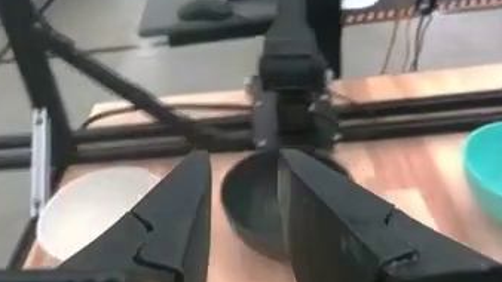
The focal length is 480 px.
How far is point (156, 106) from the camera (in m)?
0.705
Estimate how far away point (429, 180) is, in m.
0.620
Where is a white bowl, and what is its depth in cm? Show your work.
Pixel: (101, 195)
Edge pixels: (40, 246), (132, 168)
Size in pixels = sqrt((132 - 40)**2 + (246 - 168)**2) = 121 px
True size ~ 14.2 cm
Distance from the camera = focal length * true size / size in pixels = 480 * 14.2 / 121 = 56.3 cm
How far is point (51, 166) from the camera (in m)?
0.709
